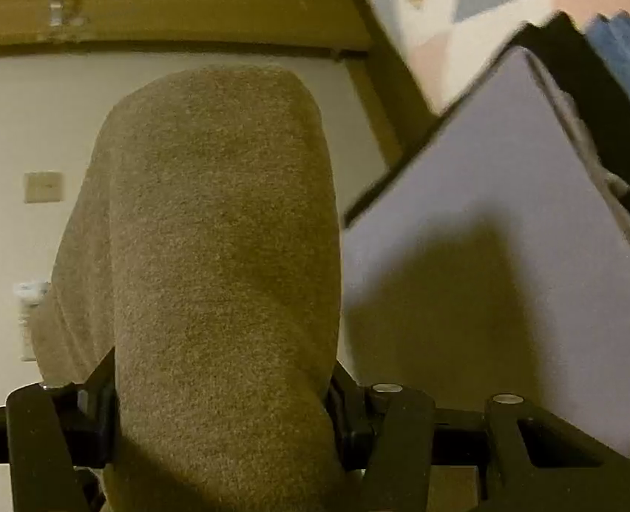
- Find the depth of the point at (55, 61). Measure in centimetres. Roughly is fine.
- Roughly 139 cm.
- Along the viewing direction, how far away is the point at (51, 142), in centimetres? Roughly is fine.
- That's 127 cm.
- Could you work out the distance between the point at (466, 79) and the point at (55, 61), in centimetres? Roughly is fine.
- Roughly 130 cm in a straight line.
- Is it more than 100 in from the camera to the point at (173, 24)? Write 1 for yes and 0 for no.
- 0
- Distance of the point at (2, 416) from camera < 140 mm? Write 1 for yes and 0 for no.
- 1
